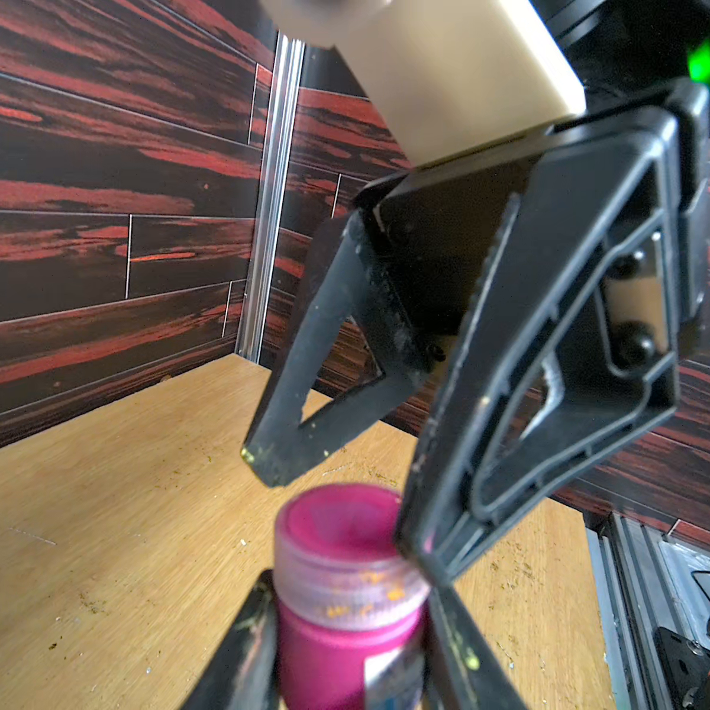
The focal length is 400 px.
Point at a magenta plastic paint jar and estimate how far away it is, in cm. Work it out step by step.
Location: (351, 590)
Edges: (278, 596), (426, 596)
Size in the image = 426 - 278 = 148 px
Physical size ≈ 2.7 cm
Depth = focal length × physical size / size in the image = 400 × 2.7 / 148 = 7.3 cm
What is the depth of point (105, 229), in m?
0.484
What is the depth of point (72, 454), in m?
0.482
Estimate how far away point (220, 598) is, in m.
0.371
